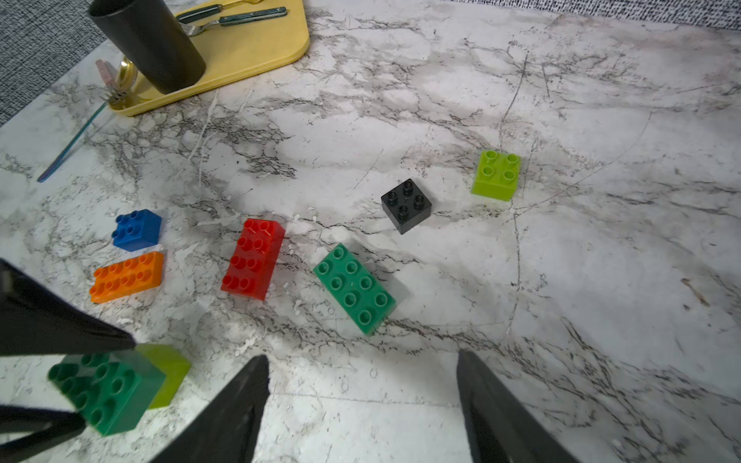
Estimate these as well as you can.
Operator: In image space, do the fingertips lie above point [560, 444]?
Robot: Yes.
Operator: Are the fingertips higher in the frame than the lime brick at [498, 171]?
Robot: No.
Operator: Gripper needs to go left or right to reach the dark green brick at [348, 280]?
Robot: Left.
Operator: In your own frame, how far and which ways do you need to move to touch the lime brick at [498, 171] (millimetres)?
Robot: 114 millimeters to the right, 28 millimeters up, 153 millimeters forward.
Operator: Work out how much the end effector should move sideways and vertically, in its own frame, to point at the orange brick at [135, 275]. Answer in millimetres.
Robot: 222 millimeters to the left, 66 millimeters down.
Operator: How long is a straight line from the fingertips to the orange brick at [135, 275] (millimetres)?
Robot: 270 millimeters.
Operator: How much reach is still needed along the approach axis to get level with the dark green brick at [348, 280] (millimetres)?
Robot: 100 millimeters.
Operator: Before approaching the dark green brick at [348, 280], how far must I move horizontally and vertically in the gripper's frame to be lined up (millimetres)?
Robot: 12 millimeters to the left, 39 millimeters down.
